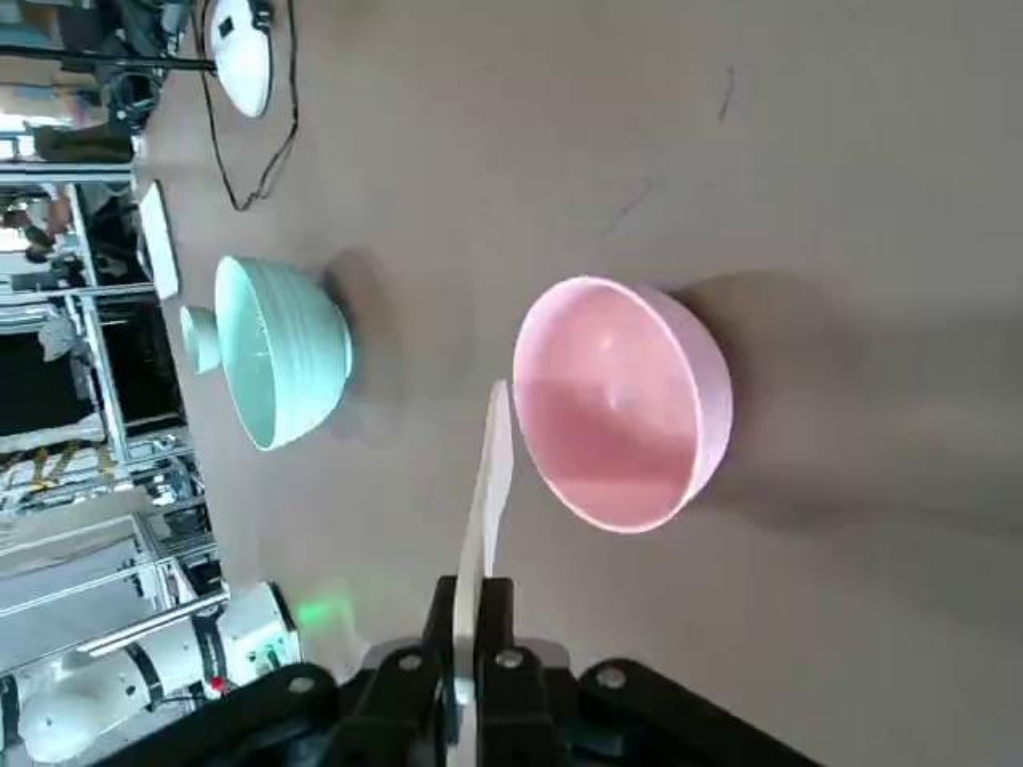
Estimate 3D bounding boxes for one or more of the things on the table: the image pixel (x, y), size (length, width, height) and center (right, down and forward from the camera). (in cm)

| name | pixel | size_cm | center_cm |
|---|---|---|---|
| pink bowl | [622, 397] | [11.7, 11.4, 5.9] | [6.1, 0.6, 30.1] |

